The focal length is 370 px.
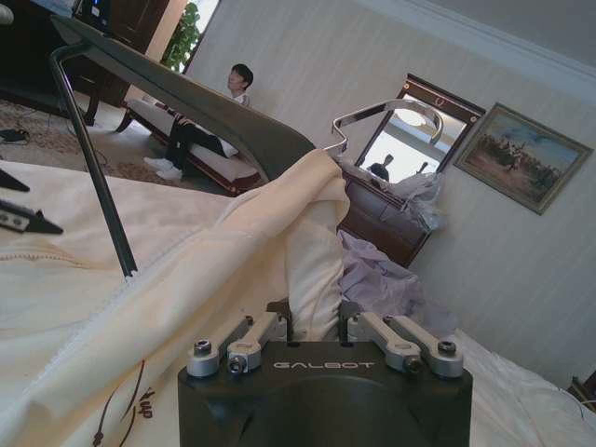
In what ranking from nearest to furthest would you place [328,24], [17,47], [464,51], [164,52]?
1. [17,47]
2. [464,51]
3. [328,24]
4. [164,52]

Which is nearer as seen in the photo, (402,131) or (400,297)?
(400,297)

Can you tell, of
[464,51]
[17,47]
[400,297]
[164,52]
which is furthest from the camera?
[164,52]

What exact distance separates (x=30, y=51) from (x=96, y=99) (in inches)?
25.42

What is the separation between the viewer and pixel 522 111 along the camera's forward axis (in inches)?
115.58

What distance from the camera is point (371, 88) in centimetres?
340.6

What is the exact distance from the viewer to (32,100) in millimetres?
2758

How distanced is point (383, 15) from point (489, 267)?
245.9 cm

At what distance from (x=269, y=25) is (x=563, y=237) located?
3.370m

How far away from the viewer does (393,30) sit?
10.914 feet

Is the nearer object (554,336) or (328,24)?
(554,336)

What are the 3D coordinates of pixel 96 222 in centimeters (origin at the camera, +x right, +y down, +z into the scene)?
(-31.8, -0.6, 58.2)

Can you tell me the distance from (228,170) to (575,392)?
2712 millimetres

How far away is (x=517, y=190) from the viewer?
294.5 centimetres

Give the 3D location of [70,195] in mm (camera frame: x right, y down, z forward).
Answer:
(-372, -51, 600)

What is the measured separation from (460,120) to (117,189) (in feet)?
10.025

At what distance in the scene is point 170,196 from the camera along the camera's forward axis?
33.73 inches

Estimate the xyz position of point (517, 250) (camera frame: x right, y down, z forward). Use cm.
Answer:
(180.8, 19.7, 294.9)

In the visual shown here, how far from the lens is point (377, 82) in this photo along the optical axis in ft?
11.098

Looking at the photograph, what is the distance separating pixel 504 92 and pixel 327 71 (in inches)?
62.21

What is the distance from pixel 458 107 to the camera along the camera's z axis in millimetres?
3078

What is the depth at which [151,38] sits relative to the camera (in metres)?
4.460
